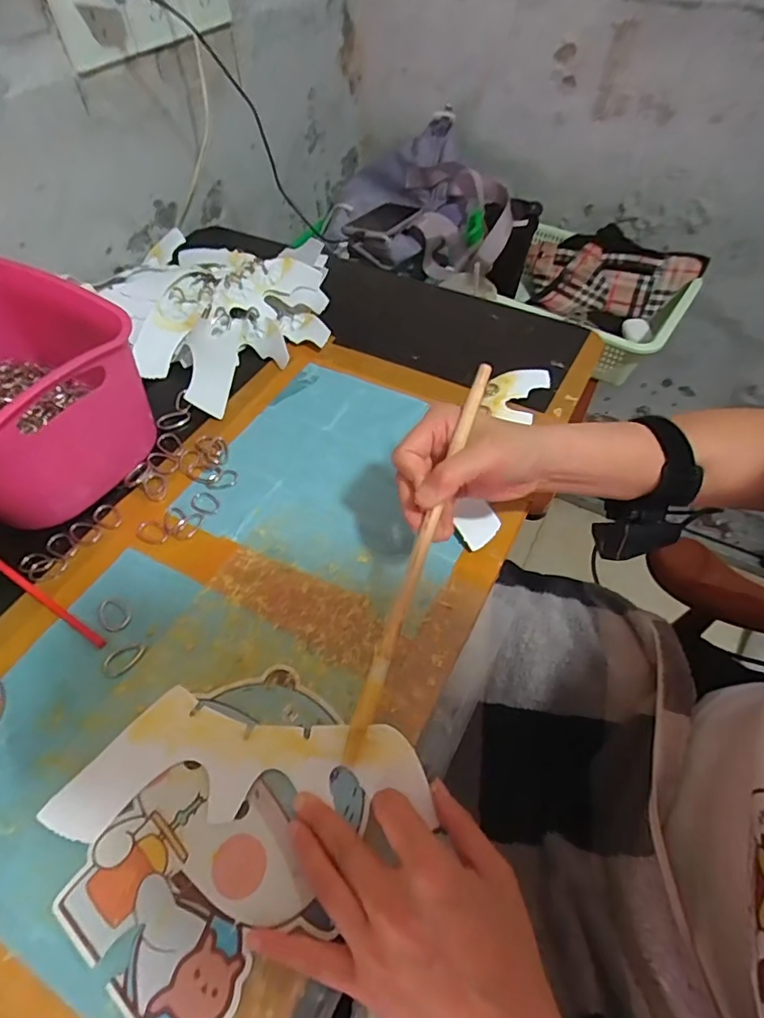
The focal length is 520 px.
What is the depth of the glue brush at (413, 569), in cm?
33.8
